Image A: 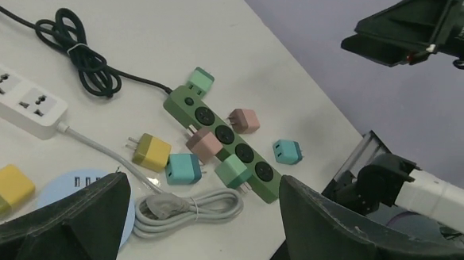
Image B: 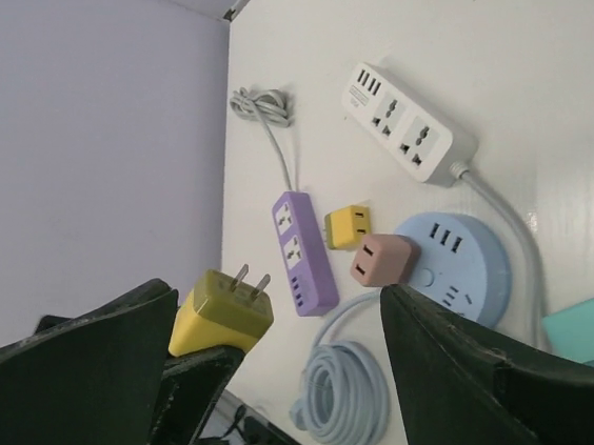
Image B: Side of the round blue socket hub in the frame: right.
